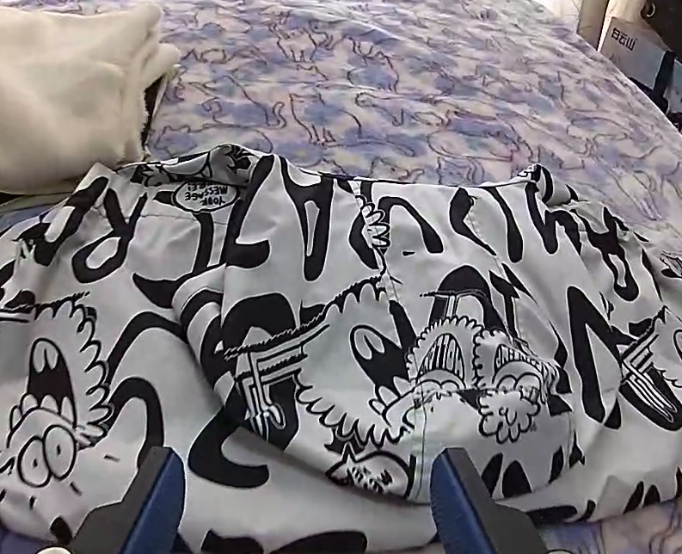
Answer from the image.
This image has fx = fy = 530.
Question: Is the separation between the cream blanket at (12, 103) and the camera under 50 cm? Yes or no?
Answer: yes

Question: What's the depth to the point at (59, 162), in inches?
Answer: The camera is 15 in from the point at (59, 162).

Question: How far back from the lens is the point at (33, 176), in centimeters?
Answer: Somewhere near 37 cm.

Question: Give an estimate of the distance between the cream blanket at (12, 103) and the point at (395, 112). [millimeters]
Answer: Best guess: 398 mm.

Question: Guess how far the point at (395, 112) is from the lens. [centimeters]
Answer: The point at (395, 112) sits about 58 cm away.

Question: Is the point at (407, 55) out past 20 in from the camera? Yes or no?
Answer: yes

